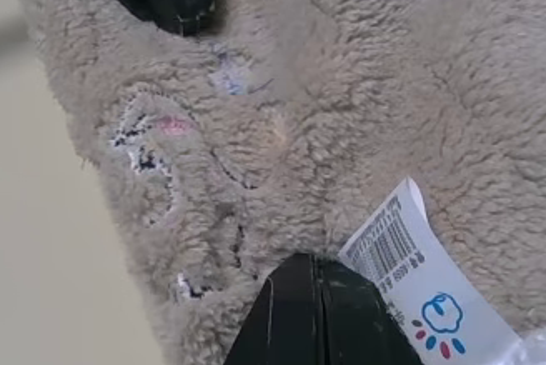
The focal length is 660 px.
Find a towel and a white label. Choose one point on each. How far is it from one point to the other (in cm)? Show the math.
Towel: pixel (461, 10), depth ≈ 13.0 cm
White label: pixel (455, 329), depth ≈ 10.5 cm
Gap in the image plane ≈ 6.1 cm
Depth gap = 13.0 - 10.5 = 2.5 cm
Straight-line distance = sqrt(gap in the image plane^2 + depth gap^2) = sqrt(6.1^2 + 2.5^2) = 6.6 cm
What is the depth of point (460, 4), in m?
0.131
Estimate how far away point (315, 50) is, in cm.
13.8
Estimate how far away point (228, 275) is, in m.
0.121
